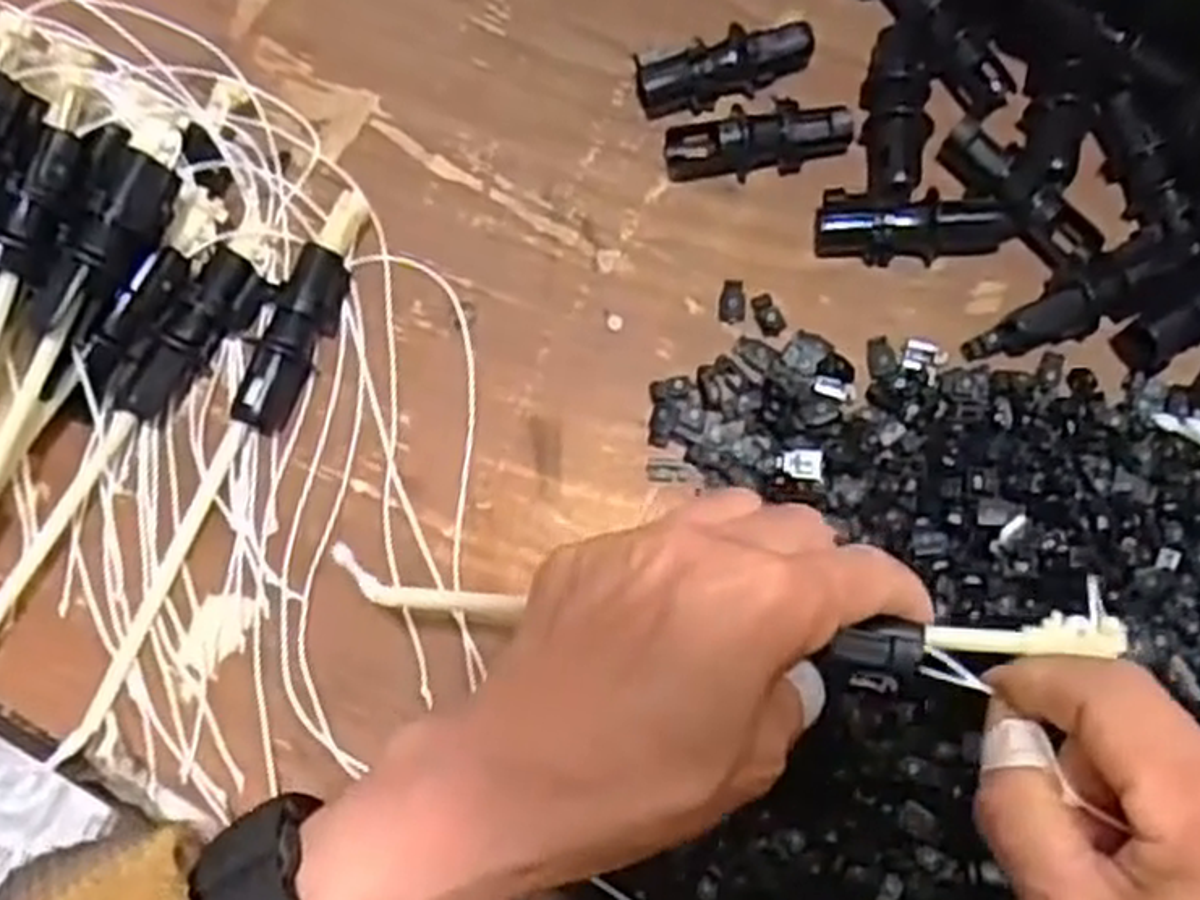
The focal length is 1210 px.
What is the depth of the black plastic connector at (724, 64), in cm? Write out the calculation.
Edges: (635, 95), (814, 38)
Physical size: about 7.0 cm
Size in the image = sqrt((814 - 635)^2 + (95 - 38)^2) = 188 px
Depth = focal length * physical size / size in the image = 1210 * 7.0 / 188 = 45.1 cm
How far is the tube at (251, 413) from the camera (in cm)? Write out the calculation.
Edges: (358, 192), (77, 754)
Physical size: about 21.3 cm
Size in the image = sqrt((358 - 77)^2 + (754 - 192)^2) = 628 px
Depth = focal length * physical size / size in the image = 1210 * 21.3 / 628 = 41.0 cm
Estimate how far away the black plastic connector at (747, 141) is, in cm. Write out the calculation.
Edges: (663, 155), (855, 126)
Physical size: about 7.2 cm
Size in the image = sqrt((855 - 663)^2 + (155 - 126)^2) = 194 px
Depth = focal length * physical size / size in the image = 1210 * 7.2 / 194 = 44.9 cm
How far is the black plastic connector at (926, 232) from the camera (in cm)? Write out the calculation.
Edges: (814, 226), (1015, 231)
Physical size: about 7.2 cm
Size in the image = sqrt((1015 - 814)^2 + (231 - 226)^2) = 201 px
Depth = focal length * physical size / size in the image = 1210 * 7.2 / 201 = 43.3 cm
